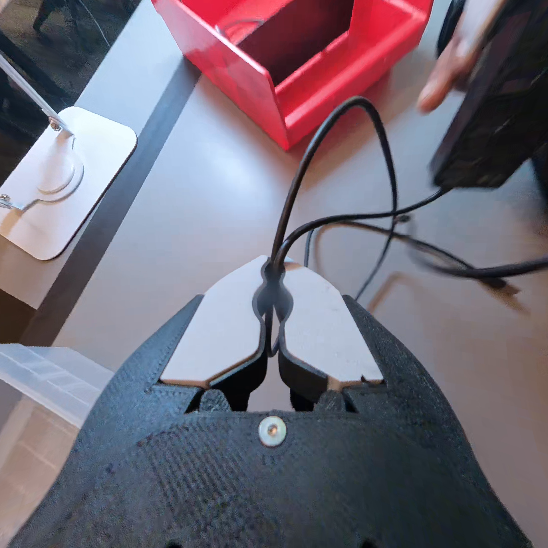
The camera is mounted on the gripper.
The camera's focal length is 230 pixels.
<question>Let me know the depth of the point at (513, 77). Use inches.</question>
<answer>4.5 inches</answer>
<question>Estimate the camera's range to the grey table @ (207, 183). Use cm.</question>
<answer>30.8 centimeters</answer>
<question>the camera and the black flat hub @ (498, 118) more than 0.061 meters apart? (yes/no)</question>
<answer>yes</answer>
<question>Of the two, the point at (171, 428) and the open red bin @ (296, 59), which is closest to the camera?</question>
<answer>the point at (171, 428)</answer>
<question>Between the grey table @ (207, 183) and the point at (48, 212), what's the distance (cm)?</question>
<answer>23.7 centimeters</answer>
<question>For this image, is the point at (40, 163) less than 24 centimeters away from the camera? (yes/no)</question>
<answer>no</answer>
